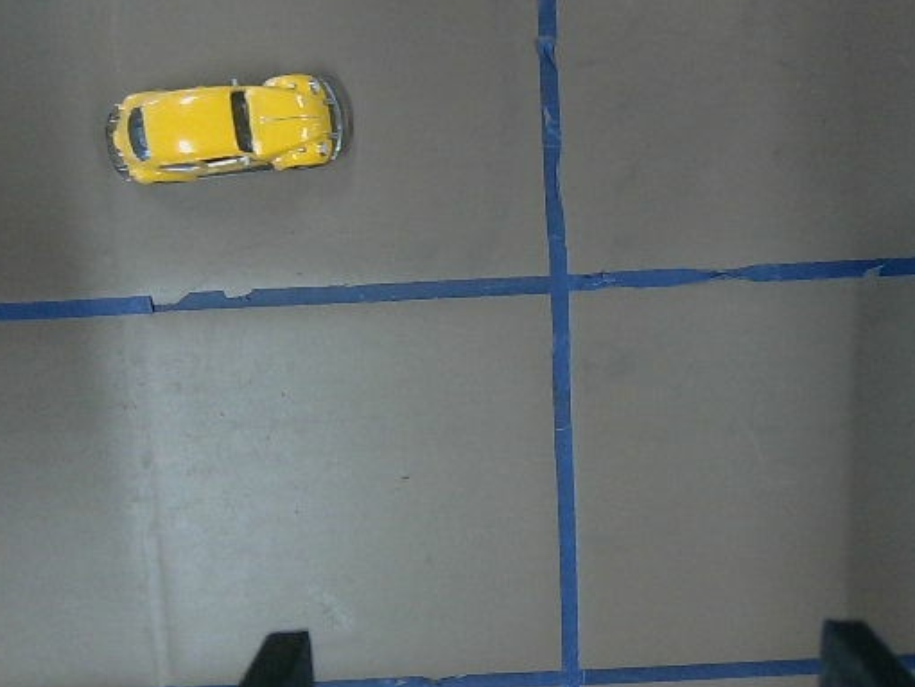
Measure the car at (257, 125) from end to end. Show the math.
True size ≈ 12.8 cm
Edges: (109, 143), (344, 115)
Size in pixels = sqrt((344 - 109)^2 + (143 - 115)^2) = 237 px
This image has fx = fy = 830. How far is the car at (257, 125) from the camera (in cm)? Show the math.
Depth = focal length * true size / size in pixels = 830 * 12.8 / 237 = 44.8 cm
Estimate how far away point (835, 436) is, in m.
0.488
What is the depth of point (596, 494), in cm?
49.4
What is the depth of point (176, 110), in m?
0.439
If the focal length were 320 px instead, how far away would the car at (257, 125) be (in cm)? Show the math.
Depth = focal length * true size / size in pixels = 320 * 12.8 / 237 = 17.3 cm
